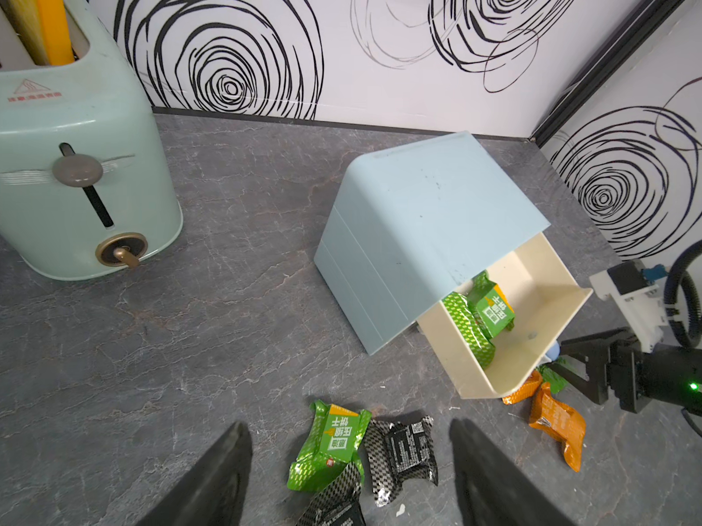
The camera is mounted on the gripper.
- A card covers exactly one half of the image, left or right. Which half must it be if the mint-green toaster is hidden?
- Left.
- Turning the picture a quarter turn clockwise, is the green cookie packet at (328, 452) then above or below the mint-green toaster?
- Below.
- Would a stick that only spans the distance from the camera to the black checkered cookie packet at (399, 446) be long enough to touch the mint-green toaster from the camera?
- Yes.
- In pixel coordinates where y counts downward from the top row, which of the green cookie packet at (328, 452) or the mint-green toaster has the smaller y value?
- The mint-green toaster.
- For which would a laser rangefinder at the camera measure a shorter light flight time: the black checkered cookie packet at (399, 446) or the mint-green toaster?
- The mint-green toaster.
